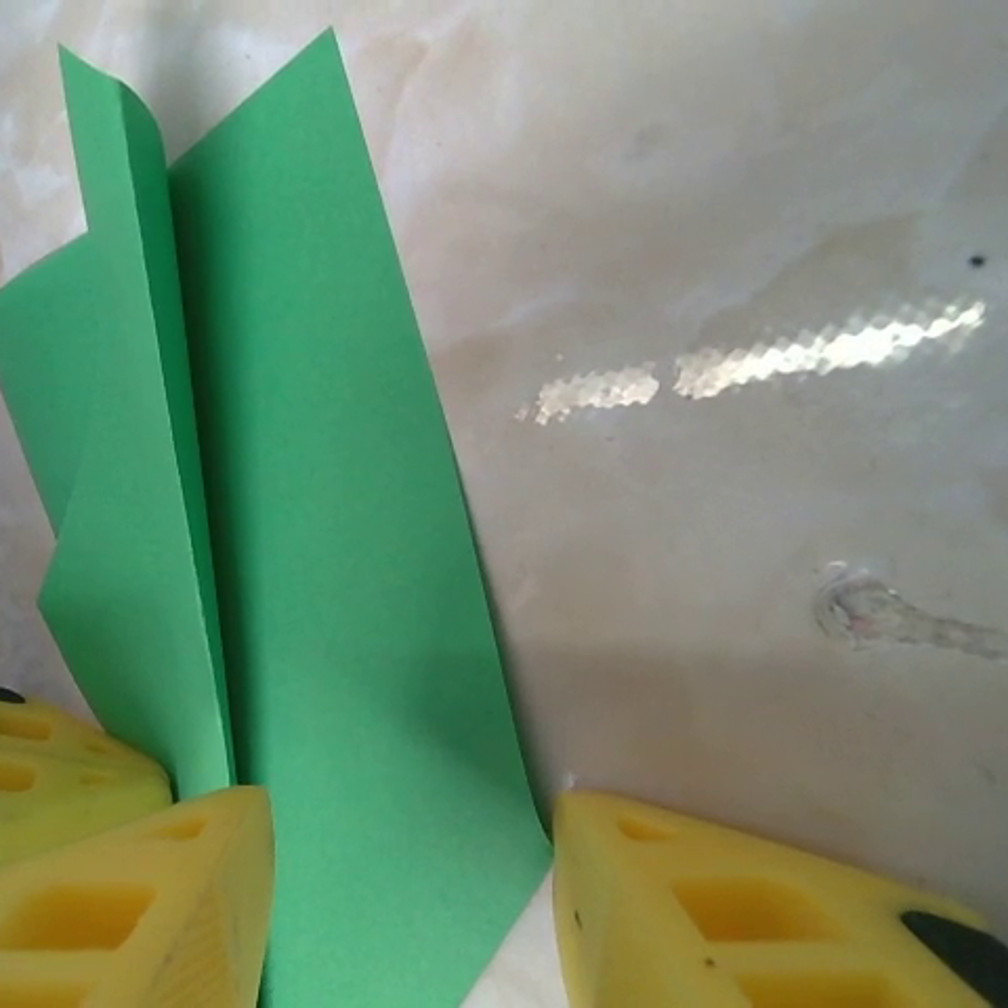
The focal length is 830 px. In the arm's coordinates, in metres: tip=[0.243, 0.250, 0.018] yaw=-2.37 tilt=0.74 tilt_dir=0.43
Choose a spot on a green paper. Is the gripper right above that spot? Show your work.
Green paper: pixel (364, 670)
Going straight down, the gripper lands at: (458, 795)
Error right in the image ~ -0.014 m
Error up in the image ~ 0.013 m
Image right, in the arm's axes = (cos(yaw), sin(yaw)) = (cos(-2.37), sin(-2.37)) = (-0.717, -0.697)
Image up, in the arm's axes = (-sin(yaw), cos(yaw)) = (0.697, -0.717)
Move = error right * image right + error up * image up = -0.014 * (-0.717, -0.697) + 0.013 * (0.697, -0.717) = (0.019, 0.000) m
Target = tip + move = (0.243, 0.250) + (0.019, 0.000) = (0.262, 0.250) m
Distance to move = sqrt(0.019**2 + 0.000**2) = 0.019 m
Lined up (within 0.02 m)? 0.019 < 0.02, so yes
